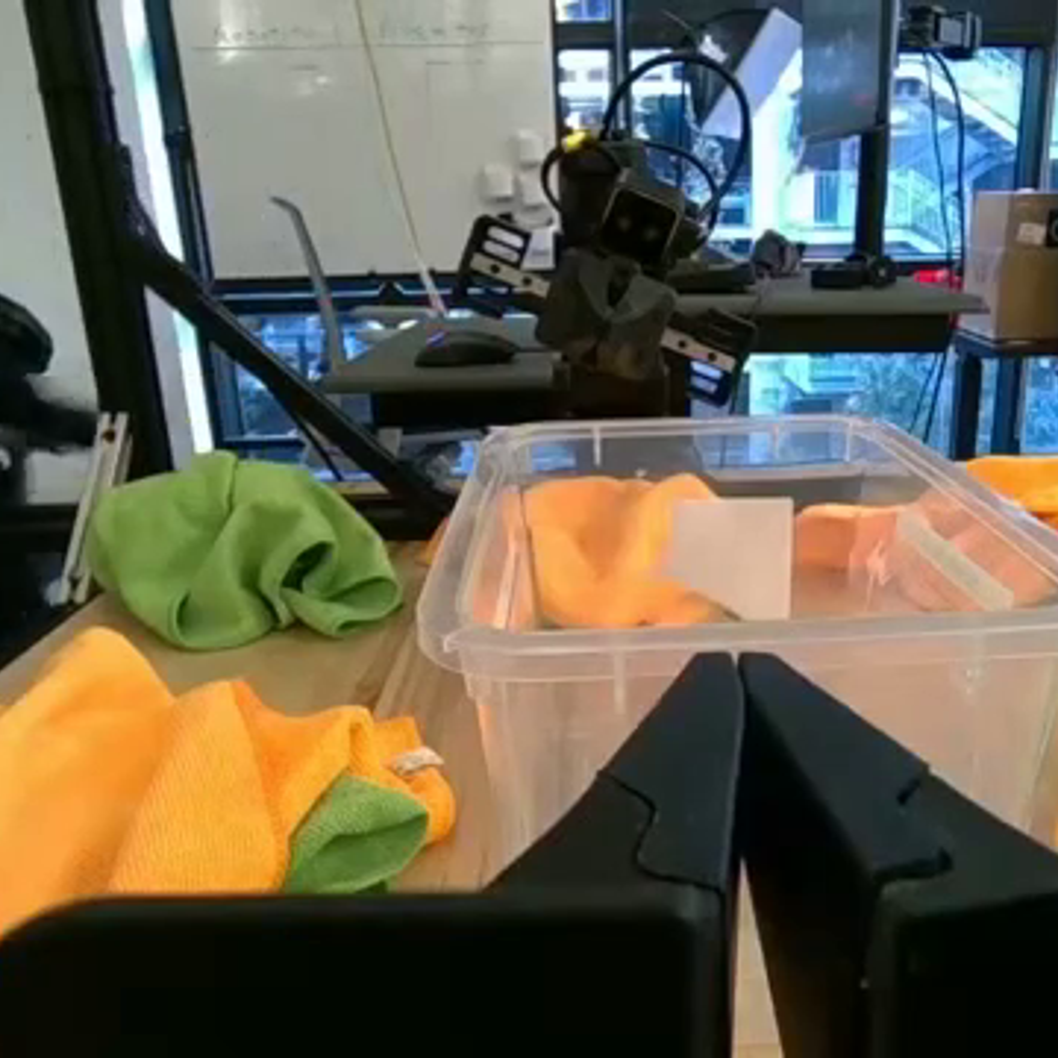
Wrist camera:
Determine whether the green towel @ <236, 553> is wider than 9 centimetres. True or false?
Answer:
True.
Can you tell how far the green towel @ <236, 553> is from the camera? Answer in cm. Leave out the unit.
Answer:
58.6
